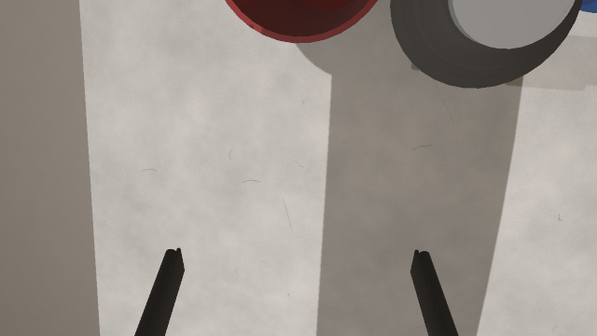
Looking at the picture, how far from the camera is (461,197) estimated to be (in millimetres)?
292

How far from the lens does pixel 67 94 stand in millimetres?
1176

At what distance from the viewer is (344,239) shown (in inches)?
12.70

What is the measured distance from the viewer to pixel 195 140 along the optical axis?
1.065ft

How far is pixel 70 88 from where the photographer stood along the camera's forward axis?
3.830 ft

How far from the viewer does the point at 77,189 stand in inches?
50.17

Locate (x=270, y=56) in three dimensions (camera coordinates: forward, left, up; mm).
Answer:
(291, 19, 76)

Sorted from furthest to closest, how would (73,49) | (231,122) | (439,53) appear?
(73,49)
(231,122)
(439,53)

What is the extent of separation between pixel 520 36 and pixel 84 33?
1.003ft

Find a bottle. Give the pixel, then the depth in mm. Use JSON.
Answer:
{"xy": [487, 26], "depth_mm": 114}

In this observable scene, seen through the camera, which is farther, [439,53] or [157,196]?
[157,196]

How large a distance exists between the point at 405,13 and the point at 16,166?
145.9cm

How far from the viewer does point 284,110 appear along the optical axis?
0.987 ft

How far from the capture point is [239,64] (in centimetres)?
29.8

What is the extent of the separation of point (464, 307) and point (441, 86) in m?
0.17

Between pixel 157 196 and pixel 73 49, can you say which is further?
pixel 73 49

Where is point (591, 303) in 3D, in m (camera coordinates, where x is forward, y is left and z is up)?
(0.295, -0.203, -0.094)

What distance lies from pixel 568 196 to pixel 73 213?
1.35 metres
